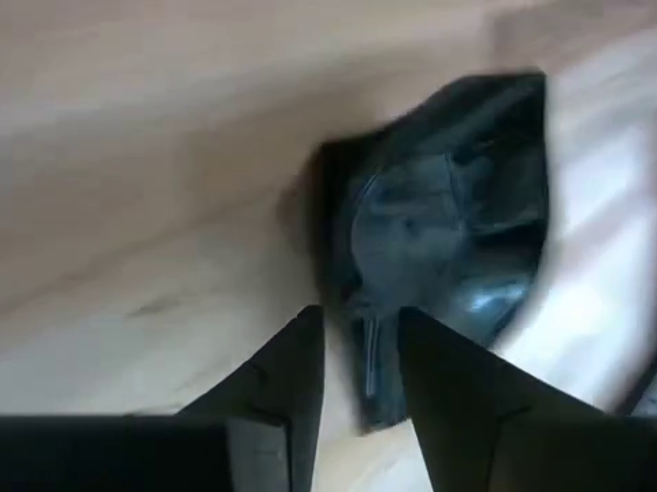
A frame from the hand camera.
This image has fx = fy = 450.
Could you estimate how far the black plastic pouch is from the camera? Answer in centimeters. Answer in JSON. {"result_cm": 15.5}
